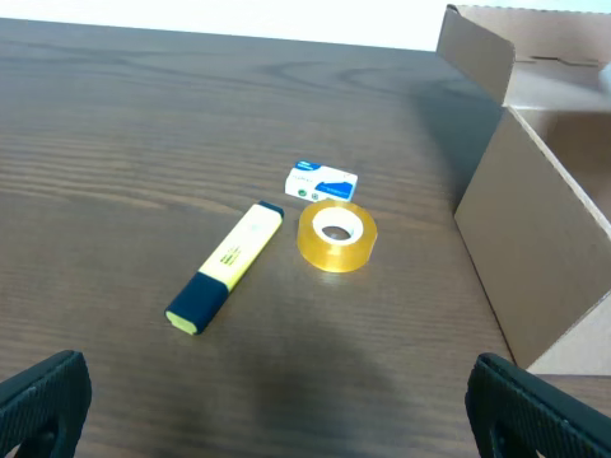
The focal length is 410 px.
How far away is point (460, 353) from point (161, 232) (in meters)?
0.216

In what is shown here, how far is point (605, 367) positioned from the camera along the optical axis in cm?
24.6

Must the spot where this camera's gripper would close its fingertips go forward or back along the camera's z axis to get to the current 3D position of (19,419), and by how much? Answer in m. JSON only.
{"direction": "back", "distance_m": 0.026}

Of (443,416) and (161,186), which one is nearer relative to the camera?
(443,416)

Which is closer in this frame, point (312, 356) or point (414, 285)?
point (312, 356)

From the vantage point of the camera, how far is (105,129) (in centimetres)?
37.8

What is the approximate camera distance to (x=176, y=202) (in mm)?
320

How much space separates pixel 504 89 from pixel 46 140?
14.65 inches

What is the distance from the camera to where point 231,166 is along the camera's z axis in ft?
1.178

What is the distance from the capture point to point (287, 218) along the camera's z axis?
1.056 feet

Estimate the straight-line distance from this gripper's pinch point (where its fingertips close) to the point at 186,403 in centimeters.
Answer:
14.6

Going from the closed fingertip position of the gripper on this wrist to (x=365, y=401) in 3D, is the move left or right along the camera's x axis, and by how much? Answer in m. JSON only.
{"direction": "right", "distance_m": 0.041}

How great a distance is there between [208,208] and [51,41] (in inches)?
14.81

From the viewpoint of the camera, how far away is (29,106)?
39.2 centimetres

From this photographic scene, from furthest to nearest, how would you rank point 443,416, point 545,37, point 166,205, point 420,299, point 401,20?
point 401,20 > point 545,37 > point 166,205 > point 420,299 > point 443,416

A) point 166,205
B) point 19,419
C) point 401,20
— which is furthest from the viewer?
point 401,20

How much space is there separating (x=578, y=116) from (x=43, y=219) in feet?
1.238

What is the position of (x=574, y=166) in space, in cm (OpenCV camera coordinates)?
(19.1, -4.5, 30.6)

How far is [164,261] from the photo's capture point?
280mm

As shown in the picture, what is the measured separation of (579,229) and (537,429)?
15.8 cm

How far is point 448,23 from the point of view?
345 mm

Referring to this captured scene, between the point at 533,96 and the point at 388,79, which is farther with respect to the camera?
the point at 388,79

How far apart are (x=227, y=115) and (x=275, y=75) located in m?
0.106

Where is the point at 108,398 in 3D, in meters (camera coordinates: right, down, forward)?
(-0.105, 0.091, 0.212)

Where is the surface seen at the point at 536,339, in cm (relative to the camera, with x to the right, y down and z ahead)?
(12.6, 6.0, 23.4)

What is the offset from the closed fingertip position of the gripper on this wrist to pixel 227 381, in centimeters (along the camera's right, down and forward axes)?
(-3.6, 5.1, 13.2)

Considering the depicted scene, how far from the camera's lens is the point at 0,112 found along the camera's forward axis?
38.0cm
